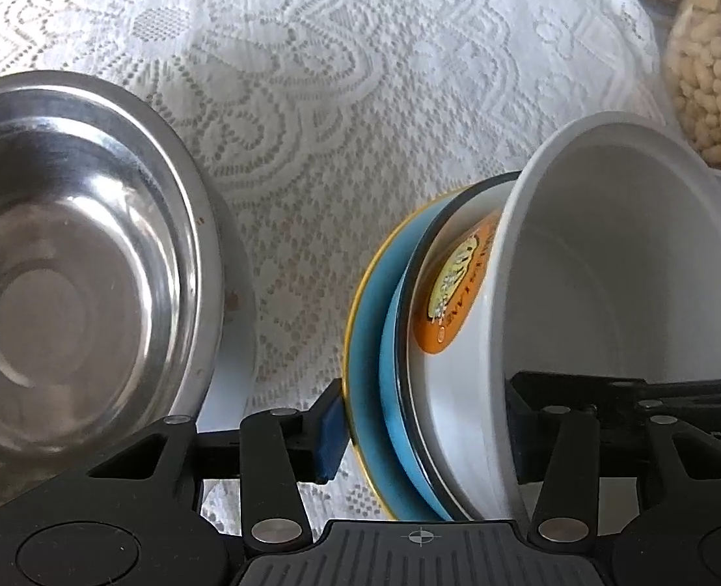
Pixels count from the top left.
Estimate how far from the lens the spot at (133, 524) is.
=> The spot at (133, 524) sits about 6.2 centimetres away.
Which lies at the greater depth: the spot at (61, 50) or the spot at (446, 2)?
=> The spot at (446, 2), it's more distant.
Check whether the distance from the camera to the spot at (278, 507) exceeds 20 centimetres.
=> No.
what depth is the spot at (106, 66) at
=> Estimated at 22.3 centimetres.
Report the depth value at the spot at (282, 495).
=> It's roughly 7.2 centimetres from the lens.
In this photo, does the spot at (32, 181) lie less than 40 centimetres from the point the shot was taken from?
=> Yes.
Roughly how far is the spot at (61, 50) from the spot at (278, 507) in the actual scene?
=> I get 27.8 centimetres.
